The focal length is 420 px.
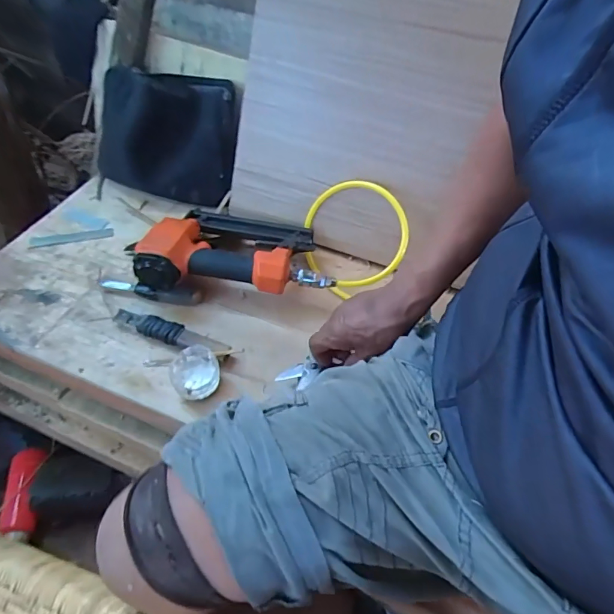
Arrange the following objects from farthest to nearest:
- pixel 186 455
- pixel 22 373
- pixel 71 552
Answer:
1. pixel 71 552
2. pixel 22 373
3. pixel 186 455

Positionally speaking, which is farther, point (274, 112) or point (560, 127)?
point (274, 112)

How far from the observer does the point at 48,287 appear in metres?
0.584

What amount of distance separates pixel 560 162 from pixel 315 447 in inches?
9.96

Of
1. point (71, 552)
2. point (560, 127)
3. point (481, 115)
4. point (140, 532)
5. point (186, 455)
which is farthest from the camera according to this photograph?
point (71, 552)

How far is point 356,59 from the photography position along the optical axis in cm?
53.8

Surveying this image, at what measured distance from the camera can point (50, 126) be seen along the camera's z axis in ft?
4.233

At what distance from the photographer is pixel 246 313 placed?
575 mm

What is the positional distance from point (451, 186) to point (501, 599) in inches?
17.95

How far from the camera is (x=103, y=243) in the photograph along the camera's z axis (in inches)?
25.24

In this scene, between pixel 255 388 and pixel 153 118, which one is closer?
pixel 255 388

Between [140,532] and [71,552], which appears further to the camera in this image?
[71,552]

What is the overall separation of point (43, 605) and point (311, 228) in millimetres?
524

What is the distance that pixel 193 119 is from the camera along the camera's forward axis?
64.2cm

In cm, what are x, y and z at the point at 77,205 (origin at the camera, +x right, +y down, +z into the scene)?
(-37.4, -16.6, 68.8)

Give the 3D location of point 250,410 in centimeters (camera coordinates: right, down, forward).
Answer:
(-4.9, 9.1, 36.9)

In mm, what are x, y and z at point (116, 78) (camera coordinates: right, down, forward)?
(-283, -340, 627)

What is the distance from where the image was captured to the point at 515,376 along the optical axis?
0.250 metres

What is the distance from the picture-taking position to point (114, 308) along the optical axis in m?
0.564

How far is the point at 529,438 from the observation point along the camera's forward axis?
0.237 meters

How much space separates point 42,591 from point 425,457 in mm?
389

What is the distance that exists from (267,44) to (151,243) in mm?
310

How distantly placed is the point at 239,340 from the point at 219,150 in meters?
0.311
